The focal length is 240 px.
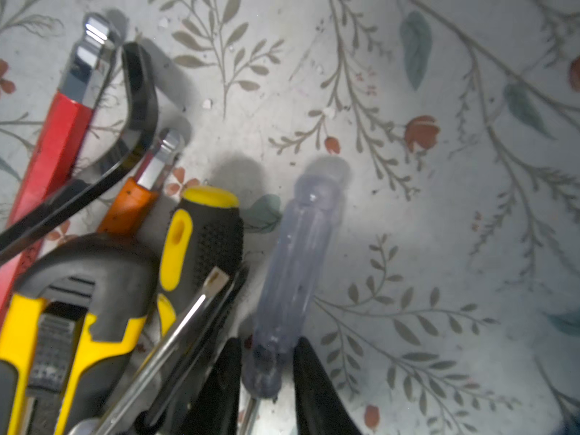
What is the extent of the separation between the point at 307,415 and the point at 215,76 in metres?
0.11

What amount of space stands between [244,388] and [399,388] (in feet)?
0.20

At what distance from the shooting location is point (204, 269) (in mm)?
70

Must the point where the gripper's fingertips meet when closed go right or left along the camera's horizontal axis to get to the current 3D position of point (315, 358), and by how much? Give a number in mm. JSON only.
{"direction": "right", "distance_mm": 18}

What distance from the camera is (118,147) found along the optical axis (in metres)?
0.07

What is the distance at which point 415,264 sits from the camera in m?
0.09

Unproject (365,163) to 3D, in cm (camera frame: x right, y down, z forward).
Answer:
(2.7, -1.8, 9.0)

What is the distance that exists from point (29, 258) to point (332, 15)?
14.5 centimetres

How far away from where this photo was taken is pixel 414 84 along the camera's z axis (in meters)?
0.09

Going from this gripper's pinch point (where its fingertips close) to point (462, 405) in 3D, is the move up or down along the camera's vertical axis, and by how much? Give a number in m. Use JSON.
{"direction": "down", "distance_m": 0.019}

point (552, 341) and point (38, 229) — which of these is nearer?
point (38, 229)

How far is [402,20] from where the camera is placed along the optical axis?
85mm

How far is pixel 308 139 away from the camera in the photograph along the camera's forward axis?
0.09 metres

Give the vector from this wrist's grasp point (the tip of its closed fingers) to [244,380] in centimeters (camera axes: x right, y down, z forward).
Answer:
(-0.9, 1.2, 0.2)

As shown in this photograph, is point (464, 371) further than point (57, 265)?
Yes

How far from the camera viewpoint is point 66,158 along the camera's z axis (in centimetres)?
8.3

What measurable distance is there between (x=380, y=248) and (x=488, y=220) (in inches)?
1.48

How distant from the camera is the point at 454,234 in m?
0.09

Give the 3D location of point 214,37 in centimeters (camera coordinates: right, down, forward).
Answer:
(-2.8, -6.1, 8.4)

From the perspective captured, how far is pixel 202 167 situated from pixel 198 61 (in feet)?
0.12

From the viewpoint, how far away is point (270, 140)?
8.9cm

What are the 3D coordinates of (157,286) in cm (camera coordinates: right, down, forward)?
(-4.3, 2.1, 7.5)

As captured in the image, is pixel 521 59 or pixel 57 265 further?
pixel 521 59

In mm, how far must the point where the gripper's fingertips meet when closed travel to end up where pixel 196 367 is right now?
26

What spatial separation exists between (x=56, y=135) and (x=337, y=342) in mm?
126
